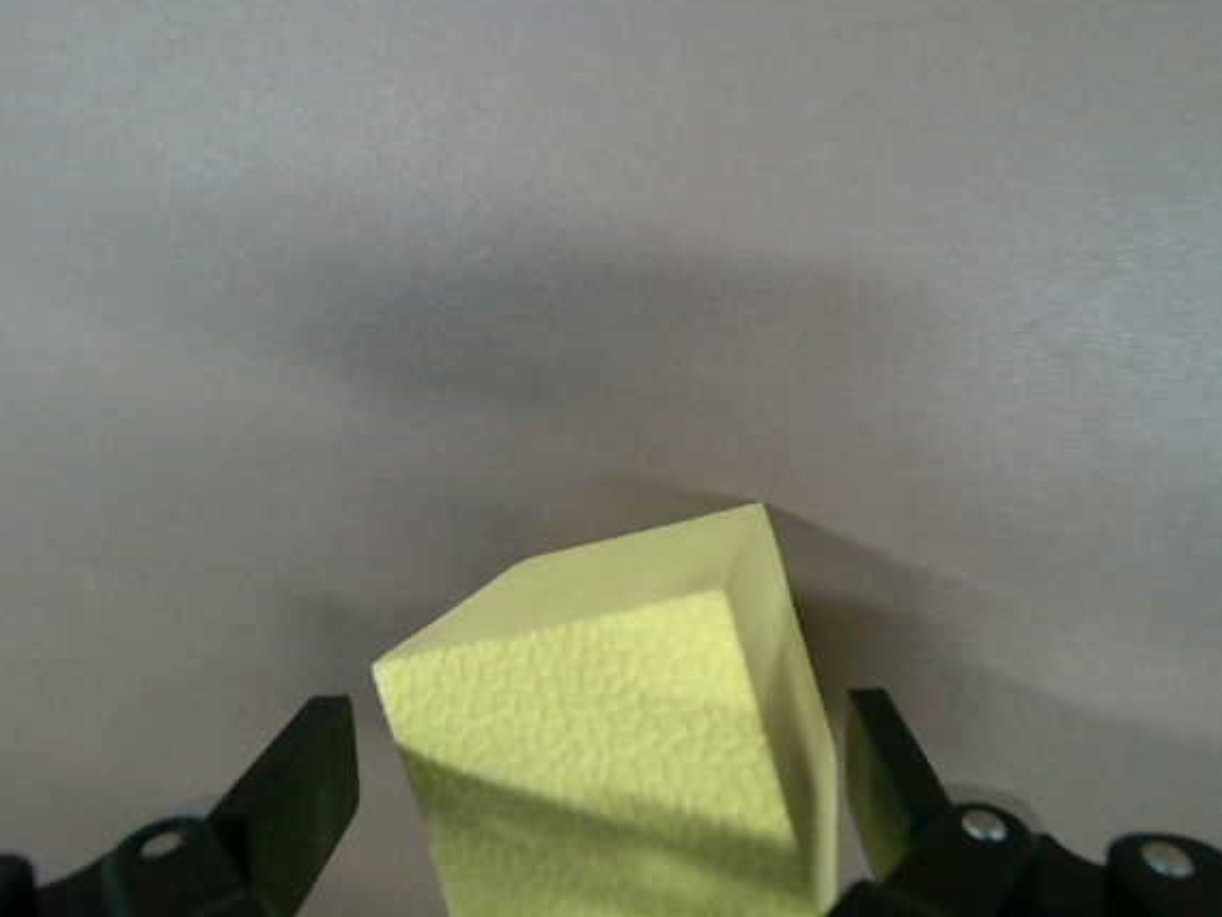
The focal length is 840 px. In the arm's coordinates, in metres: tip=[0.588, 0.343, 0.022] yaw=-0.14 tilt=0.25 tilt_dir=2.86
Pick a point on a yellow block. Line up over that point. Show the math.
Yellow block: pixel (612, 728)
Where the gripper would land: (601, 707)
Error right in the image ≈ 0.014 m
Error up in the image ≈ 0.016 m, after correcting for the viewing angle (in raw pixels, the point is below the landing spot)
Image right, in the arm's axes = (cos(yaw), sin(yaw)) = (cos(-0.14), sin(-0.14)) = (0.990, -0.140)
Image up, in the arm's axes = (-sin(yaw), cos(yaw)) = (0.140, 0.990)
Move = error right * image right + error up * image up = 0.014 * (0.990, -0.140) + 0.016 * (0.140, 0.990) = (0.016, 0.014) m
New position = tip + move = (0.588, 0.343) + (0.016, 0.014) = (0.604, 0.357) m
Length of the move = sqrt(0.016^2 + 0.014^2) = 0.021 m
Lined up to begin with (within 0.02 m)? 0.021 >= 0.02, so no
